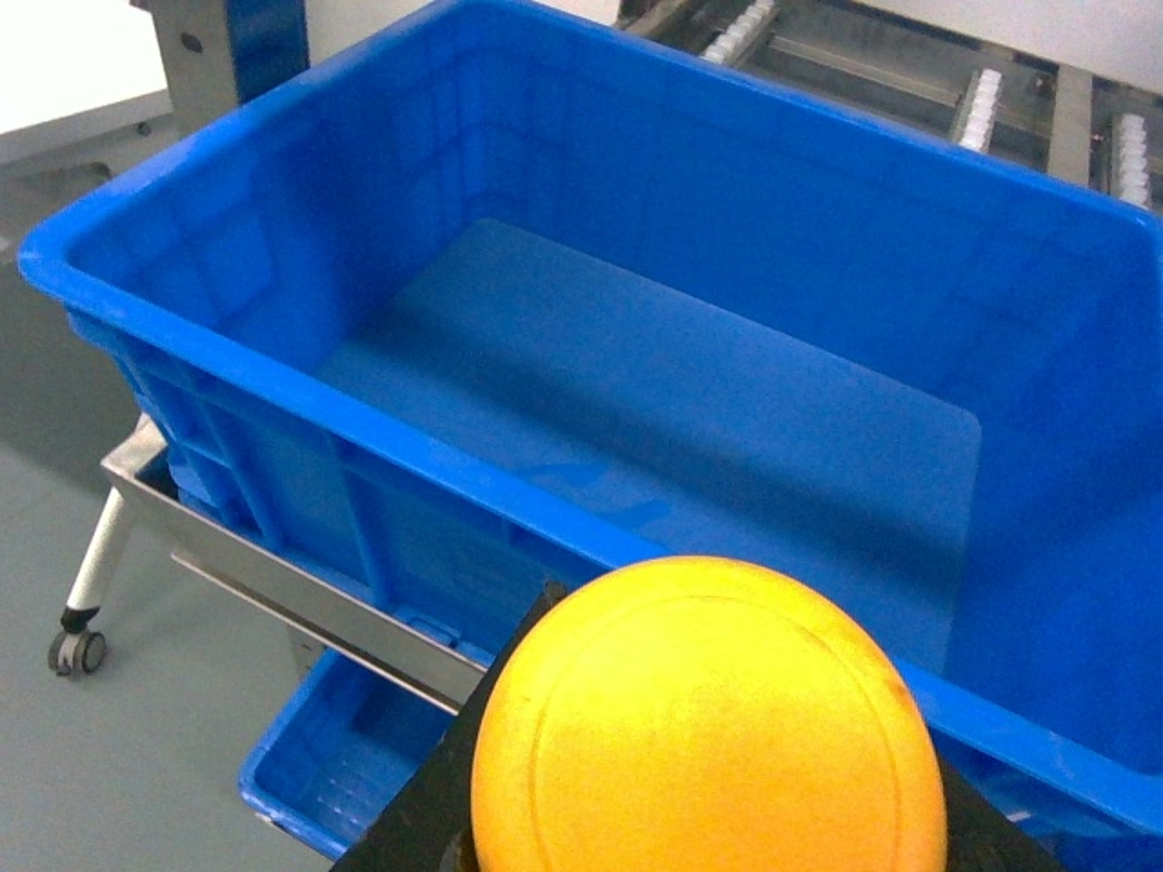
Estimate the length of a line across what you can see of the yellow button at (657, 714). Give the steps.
True size ≈ 3.9 cm
Endpoints: (484, 714), (920, 714)
Size in the image = 920 − 484 = 436 px
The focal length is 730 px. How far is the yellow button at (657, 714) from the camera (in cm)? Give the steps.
Distance from the camera = focal length × true size / size in the image = 730 × 3.9 / 436 = 6.5 cm
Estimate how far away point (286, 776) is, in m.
0.707
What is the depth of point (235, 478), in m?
0.308
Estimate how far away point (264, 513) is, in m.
0.326
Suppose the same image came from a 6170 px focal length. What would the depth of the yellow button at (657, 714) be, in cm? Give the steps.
Distance from the camera = focal length × true size / size in the image = 6170 × 3.9 / 436 = 55.2 cm
